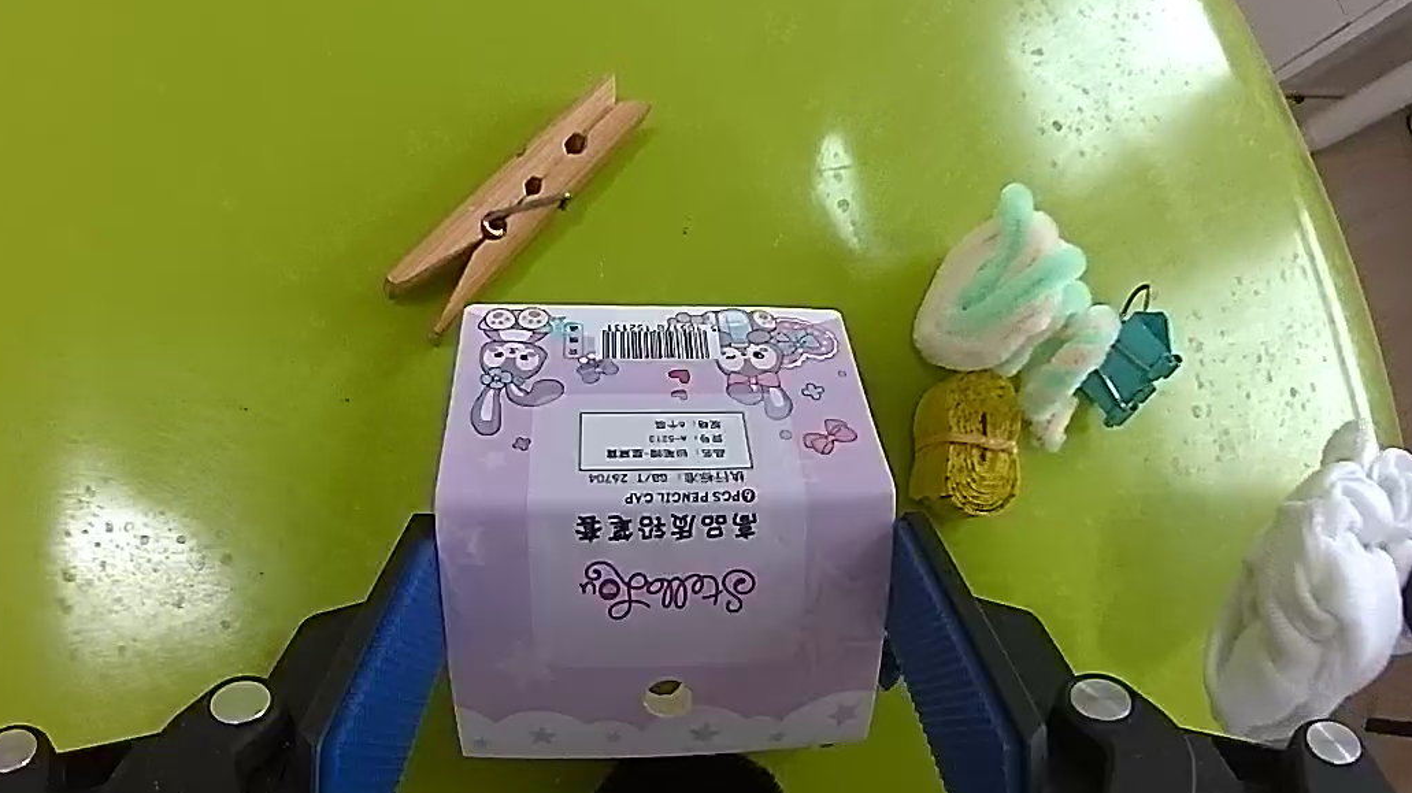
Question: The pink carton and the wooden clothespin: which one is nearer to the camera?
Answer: The pink carton

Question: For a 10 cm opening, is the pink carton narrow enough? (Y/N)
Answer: Y

